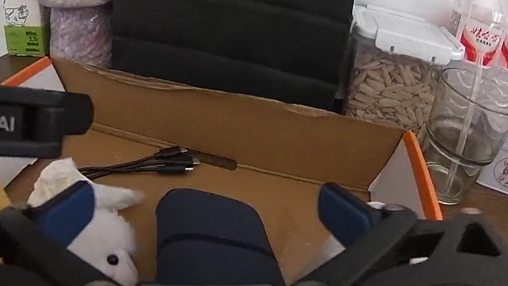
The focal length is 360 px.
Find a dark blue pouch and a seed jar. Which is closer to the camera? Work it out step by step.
Dark blue pouch: pixel (214, 234), depth ≈ 19.2 cm
Seed jar: pixel (390, 80), depth ≈ 31.4 cm
Comparison: 19.2 < 31.4
Answer: dark blue pouch
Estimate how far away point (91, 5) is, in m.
0.405
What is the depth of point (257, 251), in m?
0.188
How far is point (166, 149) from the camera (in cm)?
31.6
